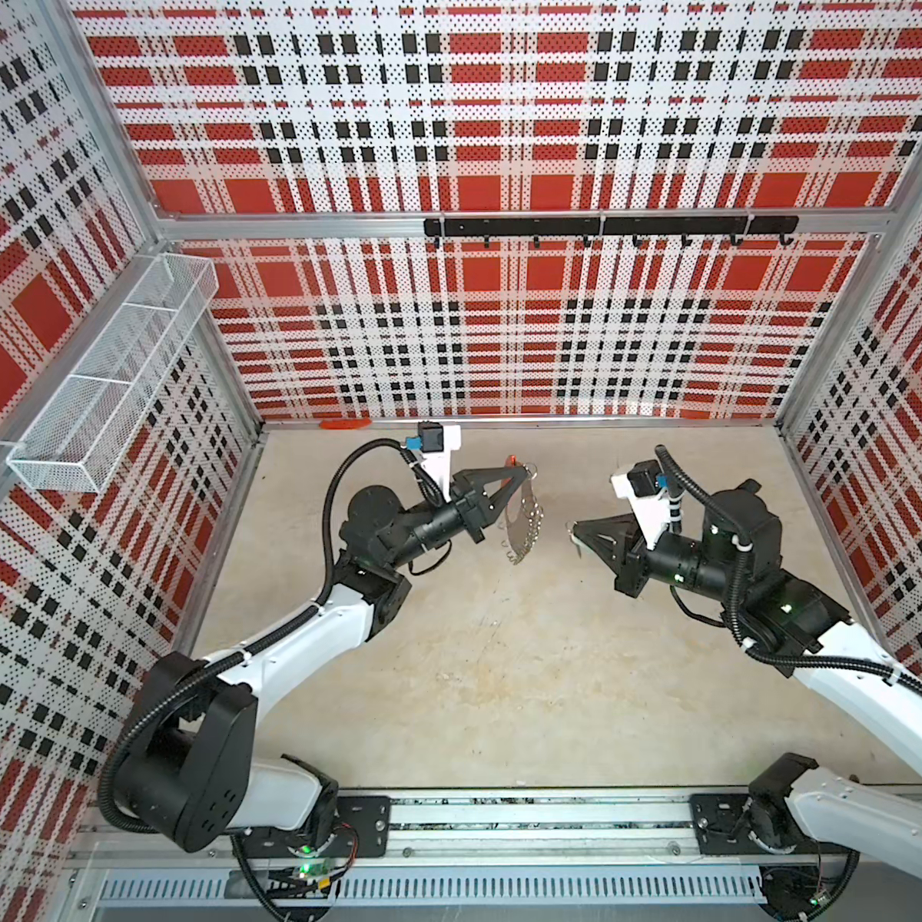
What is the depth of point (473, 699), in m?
0.860
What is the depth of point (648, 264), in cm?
101.1
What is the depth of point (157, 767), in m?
0.435
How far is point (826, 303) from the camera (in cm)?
105.8
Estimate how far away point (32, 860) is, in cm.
68.3
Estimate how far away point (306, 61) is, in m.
0.766
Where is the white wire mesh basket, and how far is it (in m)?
(107, 395), 0.758 m
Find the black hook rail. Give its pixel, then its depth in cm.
(485, 228), 90.9 cm
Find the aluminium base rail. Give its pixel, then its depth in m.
(475, 854), 0.738 m
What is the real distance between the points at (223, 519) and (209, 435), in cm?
17.3
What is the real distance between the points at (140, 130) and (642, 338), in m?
0.912
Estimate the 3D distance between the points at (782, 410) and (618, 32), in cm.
82.5
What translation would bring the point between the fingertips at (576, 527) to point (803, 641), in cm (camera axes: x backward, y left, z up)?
19.4, -17.6, -8.5
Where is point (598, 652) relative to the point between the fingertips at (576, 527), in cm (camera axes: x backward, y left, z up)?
-20.7, -6.4, -22.0
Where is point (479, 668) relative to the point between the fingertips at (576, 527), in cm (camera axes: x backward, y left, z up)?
-19.1, 12.6, -24.1
